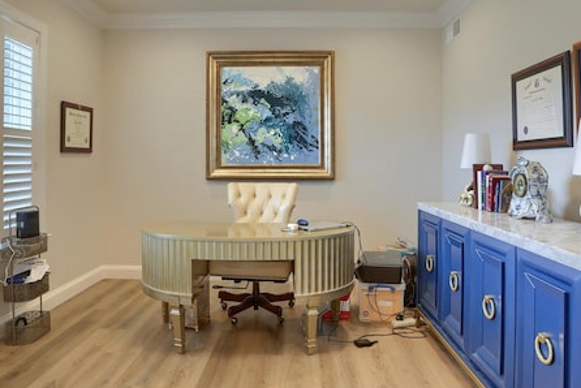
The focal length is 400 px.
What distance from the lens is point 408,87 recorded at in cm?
407

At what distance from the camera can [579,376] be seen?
1.36 metres

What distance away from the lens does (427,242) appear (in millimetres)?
2845

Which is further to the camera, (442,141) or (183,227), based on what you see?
(442,141)

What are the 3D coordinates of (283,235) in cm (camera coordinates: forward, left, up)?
(261, 5, -26)

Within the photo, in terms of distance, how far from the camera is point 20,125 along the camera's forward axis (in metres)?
3.00

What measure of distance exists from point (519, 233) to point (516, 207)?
1.79 feet

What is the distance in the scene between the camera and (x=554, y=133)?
7.39 feet

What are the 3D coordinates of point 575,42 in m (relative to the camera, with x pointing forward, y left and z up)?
(2.06, -1.52, 0.81)

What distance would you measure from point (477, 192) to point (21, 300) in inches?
125

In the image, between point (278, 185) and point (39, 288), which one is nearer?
point (39, 288)

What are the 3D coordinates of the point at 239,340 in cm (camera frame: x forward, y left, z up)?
(288, 36, -102)

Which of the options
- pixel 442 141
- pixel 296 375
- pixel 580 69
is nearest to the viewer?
pixel 580 69

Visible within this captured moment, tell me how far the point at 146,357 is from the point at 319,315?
4.22 ft

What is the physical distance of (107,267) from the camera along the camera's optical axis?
14.0 ft

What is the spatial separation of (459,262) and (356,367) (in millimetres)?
893

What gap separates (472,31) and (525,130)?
125 cm

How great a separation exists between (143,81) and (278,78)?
1.43 metres

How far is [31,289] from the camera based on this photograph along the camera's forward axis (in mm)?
2830

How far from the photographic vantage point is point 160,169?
421cm

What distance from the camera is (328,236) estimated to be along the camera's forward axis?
8.54ft

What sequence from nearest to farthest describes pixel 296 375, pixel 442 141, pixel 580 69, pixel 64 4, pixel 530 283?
pixel 530 283
pixel 580 69
pixel 296 375
pixel 64 4
pixel 442 141

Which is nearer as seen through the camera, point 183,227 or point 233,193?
point 183,227
